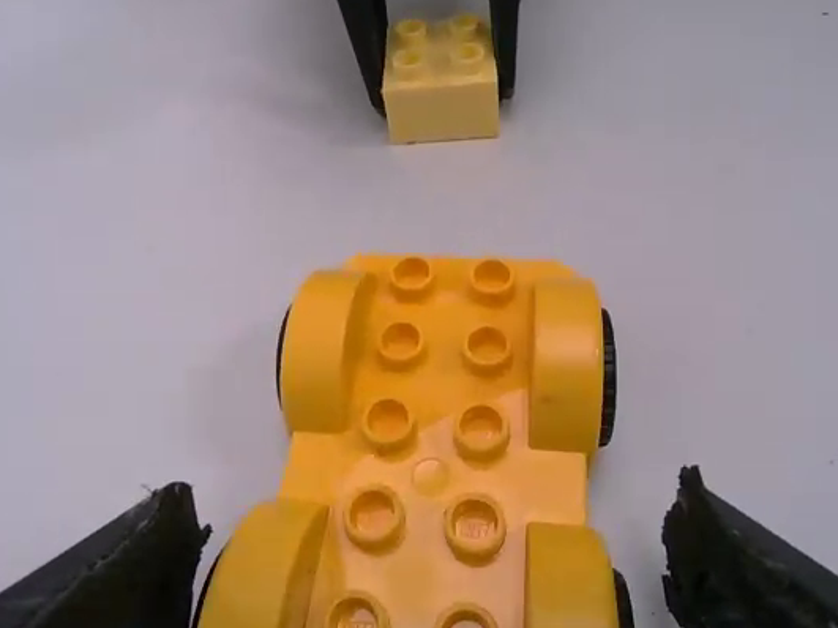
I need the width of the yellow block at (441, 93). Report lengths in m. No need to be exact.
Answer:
It's about 0.03 metres across.
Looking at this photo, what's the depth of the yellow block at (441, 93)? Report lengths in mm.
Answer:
That's 171 millimetres.
